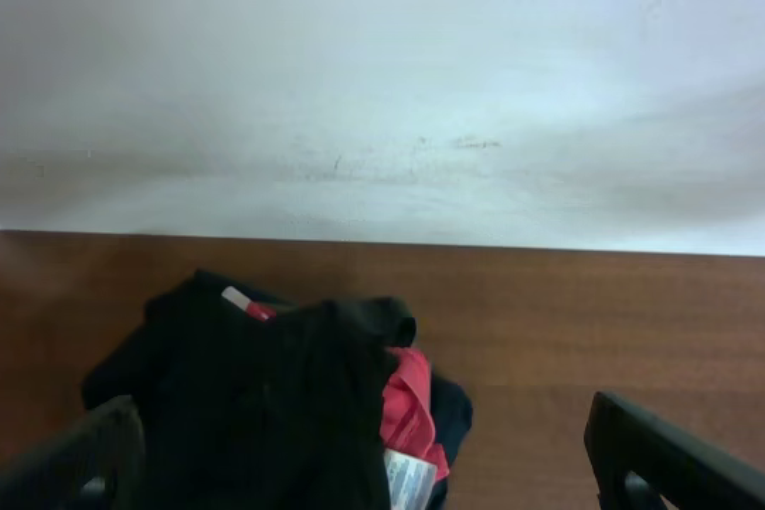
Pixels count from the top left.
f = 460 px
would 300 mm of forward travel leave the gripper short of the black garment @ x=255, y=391 no
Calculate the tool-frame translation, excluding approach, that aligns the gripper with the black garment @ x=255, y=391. left by 7.4 cm and down by 14.1 cm
